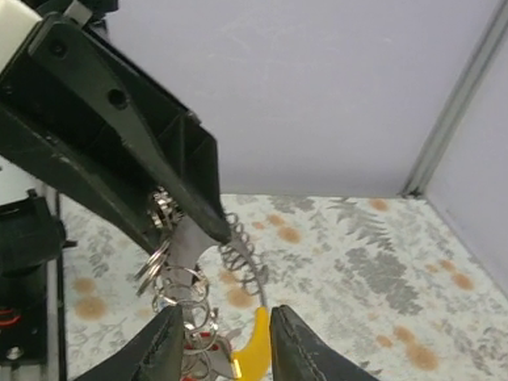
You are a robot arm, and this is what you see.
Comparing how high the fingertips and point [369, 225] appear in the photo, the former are lower.
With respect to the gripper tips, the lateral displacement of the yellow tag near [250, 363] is 0.4 inches to the right.
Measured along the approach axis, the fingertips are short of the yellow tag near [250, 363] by 1.4 inches.
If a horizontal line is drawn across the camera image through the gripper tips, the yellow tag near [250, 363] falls below it.
